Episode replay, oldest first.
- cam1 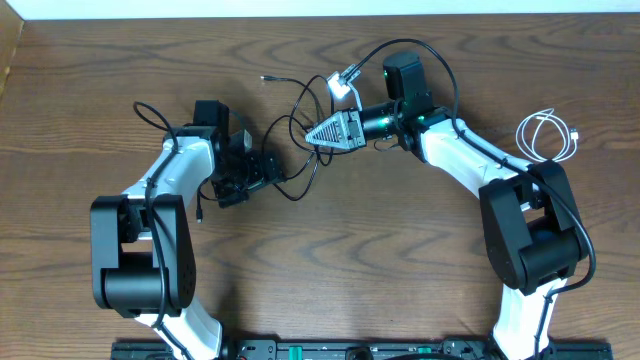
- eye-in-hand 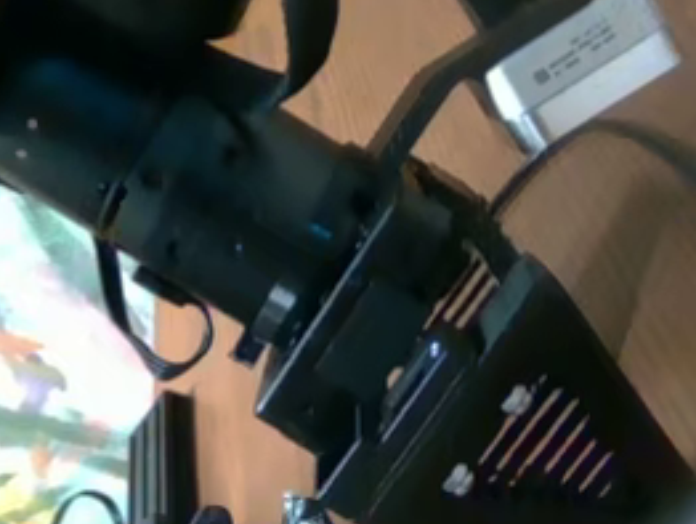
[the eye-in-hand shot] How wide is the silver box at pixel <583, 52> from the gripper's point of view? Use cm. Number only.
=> 2.3
